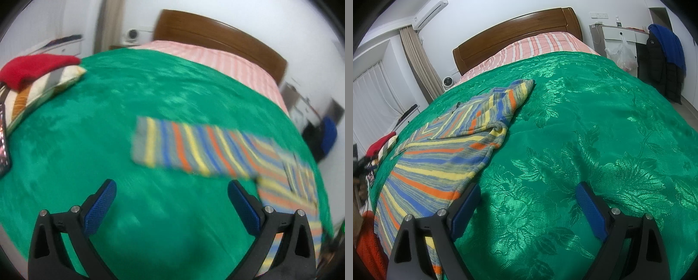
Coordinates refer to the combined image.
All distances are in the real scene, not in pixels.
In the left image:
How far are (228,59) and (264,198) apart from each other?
1.43 metres

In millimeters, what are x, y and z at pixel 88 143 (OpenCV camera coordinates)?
(-139, 3, 191)

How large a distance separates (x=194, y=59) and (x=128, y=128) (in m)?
1.15

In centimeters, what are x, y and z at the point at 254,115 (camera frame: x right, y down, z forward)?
(34.1, -10.6, 46.1)

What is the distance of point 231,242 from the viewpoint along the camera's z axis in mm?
136

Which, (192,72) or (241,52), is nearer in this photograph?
(192,72)

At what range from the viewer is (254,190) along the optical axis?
20.7cm

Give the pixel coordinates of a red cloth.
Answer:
[32, 66]

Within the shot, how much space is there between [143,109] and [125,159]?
0.457ft

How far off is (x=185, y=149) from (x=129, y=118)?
12.7 centimetres

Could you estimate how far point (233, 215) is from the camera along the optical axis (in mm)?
169

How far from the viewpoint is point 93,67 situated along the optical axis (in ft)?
1.35

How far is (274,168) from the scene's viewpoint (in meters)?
0.26

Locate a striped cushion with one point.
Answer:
(43, 90)

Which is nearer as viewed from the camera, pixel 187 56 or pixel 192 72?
pixel 192 72

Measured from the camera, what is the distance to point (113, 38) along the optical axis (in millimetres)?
1307

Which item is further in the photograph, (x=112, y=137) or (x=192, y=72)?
(x=192, y=72)

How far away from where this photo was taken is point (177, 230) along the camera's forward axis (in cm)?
14.0

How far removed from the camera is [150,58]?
655mm
